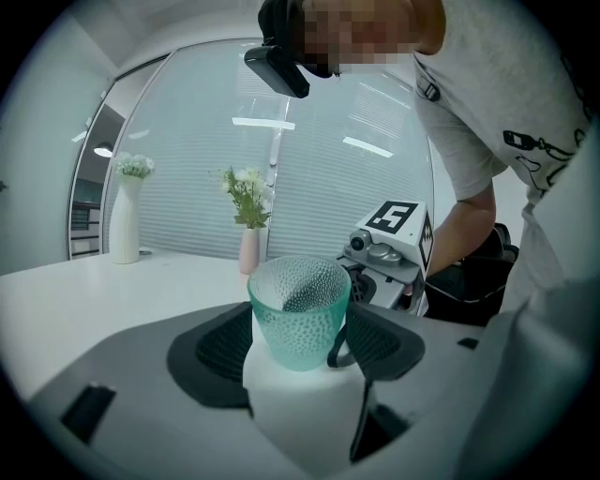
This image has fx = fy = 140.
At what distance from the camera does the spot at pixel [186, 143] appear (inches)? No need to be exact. 20
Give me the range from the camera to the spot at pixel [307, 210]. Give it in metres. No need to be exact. 0.63
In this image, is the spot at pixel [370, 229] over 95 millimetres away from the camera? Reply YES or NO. YES.
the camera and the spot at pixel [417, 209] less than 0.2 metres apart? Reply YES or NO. YES.
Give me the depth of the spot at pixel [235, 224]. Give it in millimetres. 585
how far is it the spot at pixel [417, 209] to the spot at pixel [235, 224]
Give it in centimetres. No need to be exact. 61
